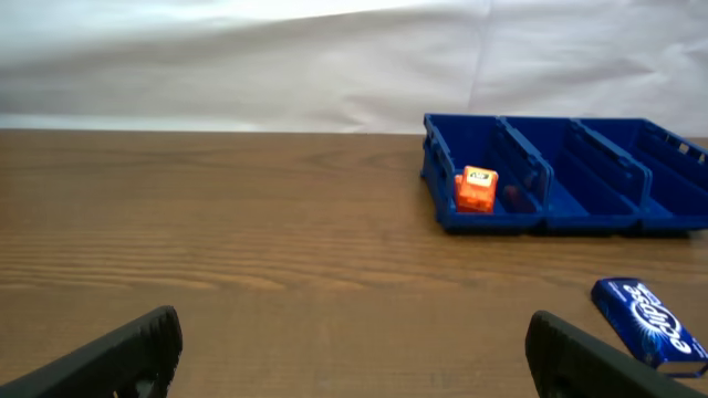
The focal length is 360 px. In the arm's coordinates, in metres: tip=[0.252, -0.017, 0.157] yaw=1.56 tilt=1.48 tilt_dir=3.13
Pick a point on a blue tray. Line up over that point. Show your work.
Blue tray: at (603, 176)
Going straight down, the gripper lands: below the picture
Gap right in the picture ≈ 0.276 m
Gap up in the picture ≈ 0.313 m
Picture right, in the arm's axes = (cos(yaw), sin(yaw)) = (cos(1.56), sin(1.56)) = (0.011, 1.000)
Picture up, in the arm's axes = (-sin(yaw), cos(yaw)) = (-1.000, 0.011)
Move = gap right * picture right + gap up * picture up = 0.276 * (0.011, 1.000) + 0.313 * (-1.000, 0.011) = (-0.310, 0.279) m
New position = tip + move = (0.252, -0.017) + (-0.310, 0.279) = (-0.058, 0.262) m
Distance to move = sqrt((-0.310)^2 + 0.279^2) = 0.417 m
Already lined up (within 0.02 m)? 0.417 >= 0.02, so no
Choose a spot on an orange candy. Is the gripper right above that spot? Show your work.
Orange candy: at (476, 184)
Going straight down, the gripper lands: below the picture
Gap right in the picture ≈ 0.126 m
Gap up in the picture ≈ 0.285 m
Picture right, in the arm's axes = (cos(yaw), sin(yaw)) = (cos(1.56), sin(1.56)) = (0.011, 1.000)
Picture up, in the arm's axes = (-sin(yaw), cos(yaw)) = (-1.000, 0.011)
Move = gap right * picture right + gap up * picture up = 0.126 * (0.011, 1.000) + 0.285 * (-1.000, 0.011) = (-0.284, 0.129) m
New position = tip + move = (0.252, -0.017) + (-0.284, 0.129) = (-0.032, 0.112) m
Distance to move = sqrt((-0.284)^2 + 0.129^2) = 0.312 m
Lined up (within 0.02 m)? 0.312 >= 0.02, so no
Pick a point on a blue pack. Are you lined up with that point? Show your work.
Blue pack: at (659, 342)
Going straight down, the gripper lands: below the picture
Gap right in the picture ≈ 0.223 m
Gap up in the picture ≈ 0.114 m
Picture right, in the arm's axes = (cos(yaw), sin(yaw)) = (cos(1.56), sin(1.56)) = (0.011, 1.000)
Picture up, in the arm's axes = (-sin(yaw), cos(yaw)) = (-1.000, 0.011)
Move = gap right * picture right + gap up * picture up = 0.223 * (0.011, 1.000) + 0.114 * (-1.000, 0.011) = (-0.112, 0.224) m
New position = tip + move = (0.252, -0.017) + (-0.112, 0.224) = (0.140, 0.207) m
Distance to move = sqrt((-0.112)^2 + 0.224^2) = 0.250 m
Lined up (within 0.02 m)? 0.250 >= 0.02, so no
